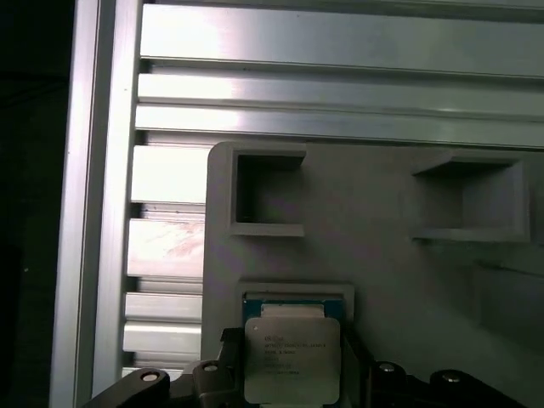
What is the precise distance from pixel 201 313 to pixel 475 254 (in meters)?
0.148

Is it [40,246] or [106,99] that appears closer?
[106,99]

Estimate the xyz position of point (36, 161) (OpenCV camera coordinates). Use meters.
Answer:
(-0.712, -0.142, 1.019)

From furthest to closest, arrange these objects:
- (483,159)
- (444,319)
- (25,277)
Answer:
(25,277)
(444,319)
(483,159)

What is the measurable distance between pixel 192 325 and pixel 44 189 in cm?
106.0

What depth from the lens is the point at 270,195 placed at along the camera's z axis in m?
0.178

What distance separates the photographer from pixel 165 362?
0.181 metres

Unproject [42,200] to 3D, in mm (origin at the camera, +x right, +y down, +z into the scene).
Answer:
(-692, -22, 1013)

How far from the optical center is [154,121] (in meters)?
0.186

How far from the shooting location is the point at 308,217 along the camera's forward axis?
7.00 inches

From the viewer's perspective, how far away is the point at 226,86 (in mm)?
187

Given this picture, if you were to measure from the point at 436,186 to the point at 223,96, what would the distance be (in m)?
0.125

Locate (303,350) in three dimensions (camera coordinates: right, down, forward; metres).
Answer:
(0.015, 0.062, 0.147)

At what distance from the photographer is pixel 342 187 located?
0.179 meters

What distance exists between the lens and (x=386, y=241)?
0.177 m

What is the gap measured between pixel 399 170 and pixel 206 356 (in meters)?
0.140

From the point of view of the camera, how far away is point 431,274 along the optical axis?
0.177 metres

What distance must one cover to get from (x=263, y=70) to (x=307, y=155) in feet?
0.182

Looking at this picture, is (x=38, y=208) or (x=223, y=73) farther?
(x=38, y=208)

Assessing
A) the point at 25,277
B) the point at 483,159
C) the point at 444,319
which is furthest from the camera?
the point at 25,277

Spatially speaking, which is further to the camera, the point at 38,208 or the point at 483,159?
the point at 38,208

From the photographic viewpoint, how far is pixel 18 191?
1.014 metres

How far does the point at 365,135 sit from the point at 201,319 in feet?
0.433
